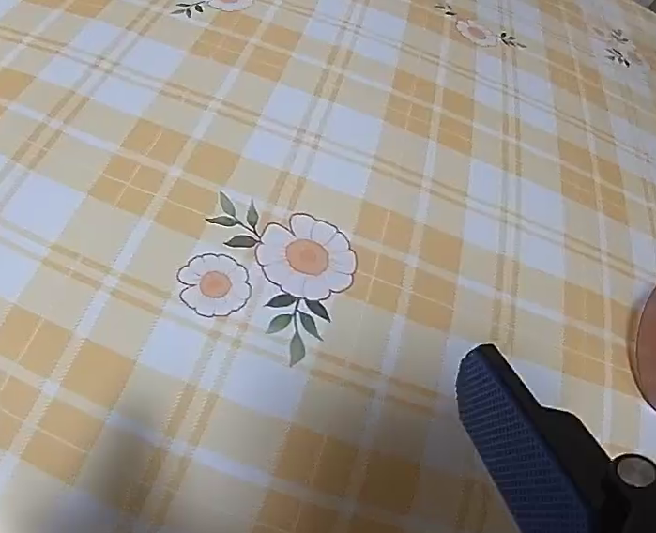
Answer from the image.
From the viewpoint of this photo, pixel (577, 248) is 27.6 cm away.
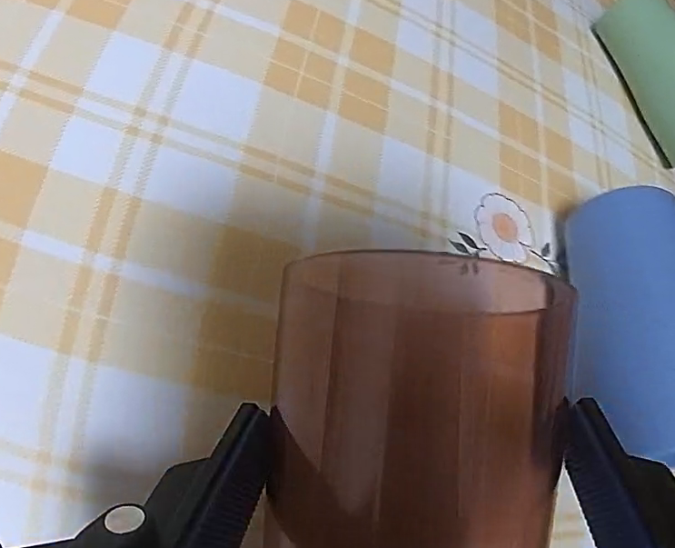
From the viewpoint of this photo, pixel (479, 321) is 9.1 cm away.
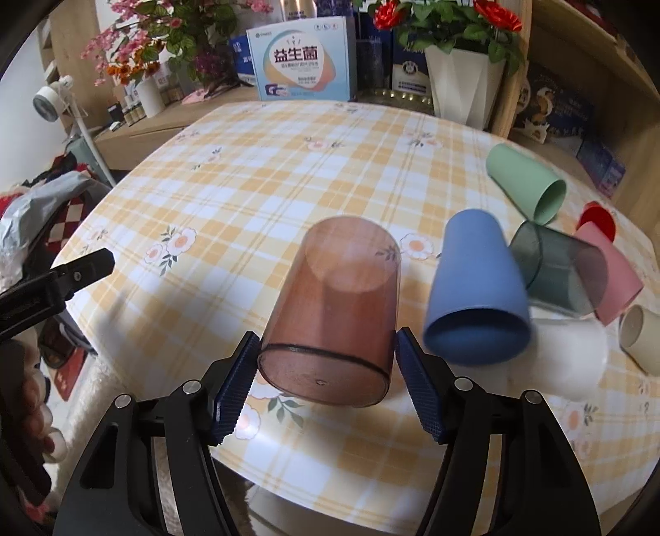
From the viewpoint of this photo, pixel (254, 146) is 35.3 cm away.
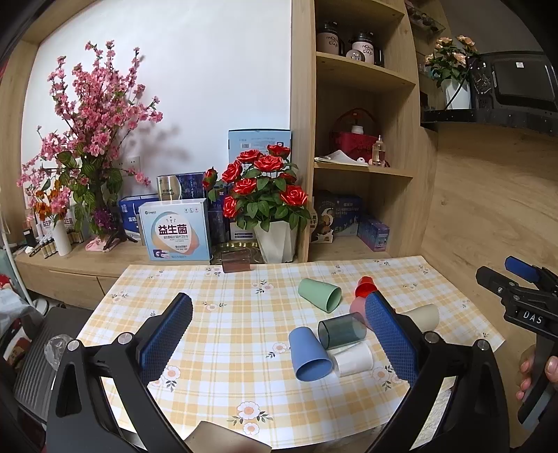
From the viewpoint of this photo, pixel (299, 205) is 62.1 cm away.
